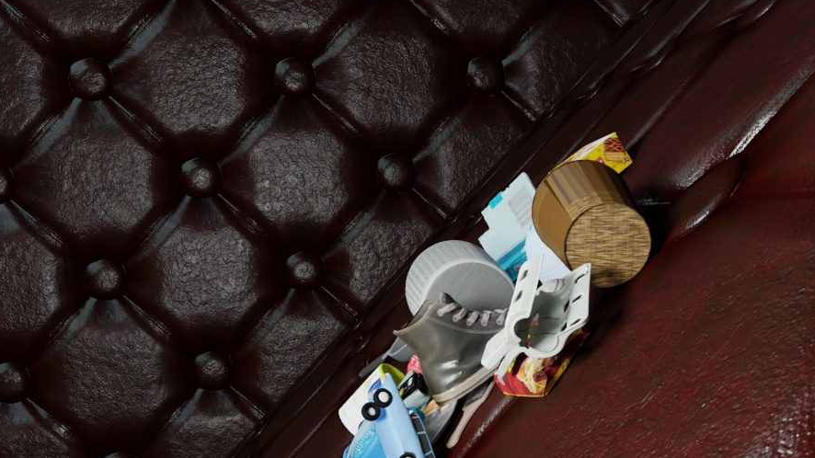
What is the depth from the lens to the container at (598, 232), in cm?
102.6
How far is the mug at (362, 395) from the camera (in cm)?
136.9
